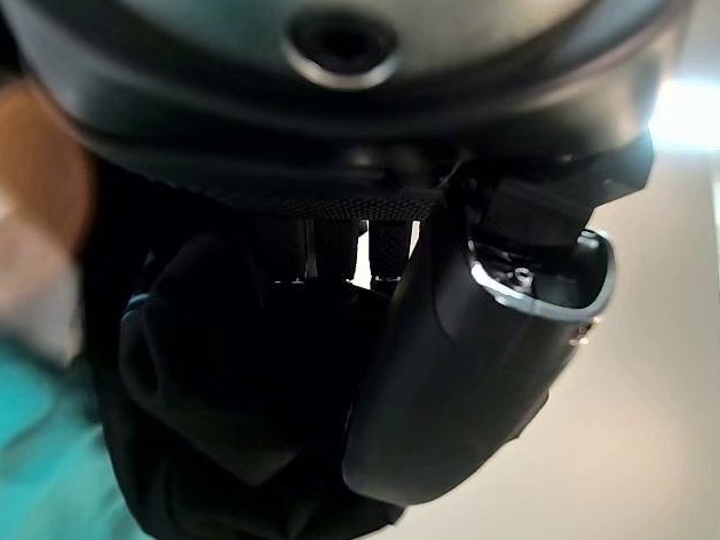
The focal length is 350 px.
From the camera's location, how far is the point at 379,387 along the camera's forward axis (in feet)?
0.243

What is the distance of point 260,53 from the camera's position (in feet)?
0.141

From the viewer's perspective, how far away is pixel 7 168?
3.76 inches

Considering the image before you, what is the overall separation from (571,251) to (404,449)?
54mm

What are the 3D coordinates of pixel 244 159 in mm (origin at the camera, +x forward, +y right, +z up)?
(58, -19, 18)

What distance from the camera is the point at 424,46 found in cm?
4.1

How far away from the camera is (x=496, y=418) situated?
6.6 cm

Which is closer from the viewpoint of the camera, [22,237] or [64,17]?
[64,17]

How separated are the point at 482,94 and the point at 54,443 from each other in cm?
15.7

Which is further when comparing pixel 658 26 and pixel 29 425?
pixel 29 425

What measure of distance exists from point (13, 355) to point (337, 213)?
0.108 meters

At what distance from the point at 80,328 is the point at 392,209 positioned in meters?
0.110

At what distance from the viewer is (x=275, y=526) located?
0.098m

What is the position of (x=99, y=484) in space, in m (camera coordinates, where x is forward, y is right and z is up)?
(0.128, -0.096, -0.079)

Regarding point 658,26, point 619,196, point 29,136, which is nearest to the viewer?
point 658,26

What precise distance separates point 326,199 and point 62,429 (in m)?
0.121

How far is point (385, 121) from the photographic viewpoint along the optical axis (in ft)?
0.159

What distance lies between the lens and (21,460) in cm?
10.7

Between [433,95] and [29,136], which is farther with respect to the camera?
[29,136]

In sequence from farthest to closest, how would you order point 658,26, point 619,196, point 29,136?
point 29,136 > point 619,196 > point 658,26

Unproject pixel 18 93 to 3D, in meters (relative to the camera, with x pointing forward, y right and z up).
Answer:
(0.098, -0.092, 0.048)

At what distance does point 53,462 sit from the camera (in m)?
0.115

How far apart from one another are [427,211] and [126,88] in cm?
6.4
